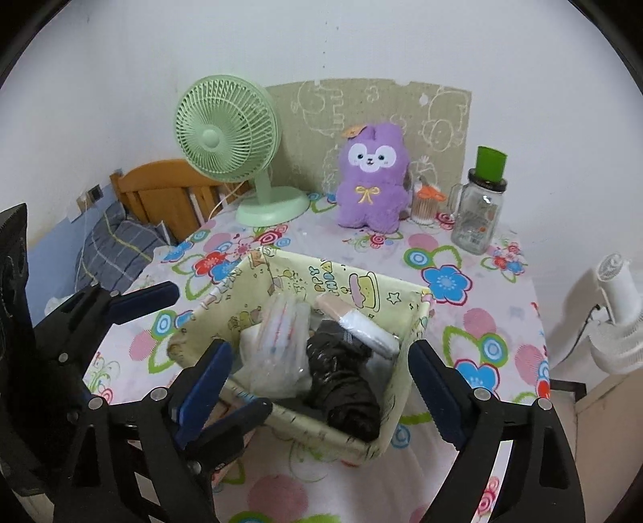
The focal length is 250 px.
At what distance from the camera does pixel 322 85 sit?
420mm

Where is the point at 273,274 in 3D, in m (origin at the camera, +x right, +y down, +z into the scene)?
(-0.055, -0.001, 0.294)

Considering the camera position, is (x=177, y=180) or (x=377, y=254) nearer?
(x=377, y=254)

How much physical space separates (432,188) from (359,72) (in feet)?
0.931

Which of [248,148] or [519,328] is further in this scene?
[248,148]

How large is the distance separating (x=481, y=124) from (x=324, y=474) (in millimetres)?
601

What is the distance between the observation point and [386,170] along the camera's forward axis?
16.04 inches

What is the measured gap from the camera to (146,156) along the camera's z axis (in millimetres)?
744

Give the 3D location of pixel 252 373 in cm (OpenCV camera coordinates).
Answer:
(-5.7, 8.3, 19.5)

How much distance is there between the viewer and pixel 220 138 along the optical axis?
1.126 ft

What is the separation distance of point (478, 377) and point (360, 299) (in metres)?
0.176

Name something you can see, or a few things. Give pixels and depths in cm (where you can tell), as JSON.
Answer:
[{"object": "green lid", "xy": [491, 165], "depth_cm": 28.8}, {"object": "purple plush toy", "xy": [371, 177], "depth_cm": 41.2}, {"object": "clear plastic packet", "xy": [281, 338]}, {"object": "pale yellow fabric basket", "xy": [353, 289], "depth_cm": 24.6}, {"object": "green desk fan", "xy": [227, 132], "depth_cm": 33.5}, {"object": "white fan", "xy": [619, 305]}]

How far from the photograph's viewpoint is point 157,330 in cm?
32.2

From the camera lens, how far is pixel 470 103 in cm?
32.5

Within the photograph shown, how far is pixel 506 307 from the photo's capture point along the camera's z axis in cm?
29.4

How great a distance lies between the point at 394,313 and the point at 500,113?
454 mm

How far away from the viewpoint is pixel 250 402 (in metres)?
0.096
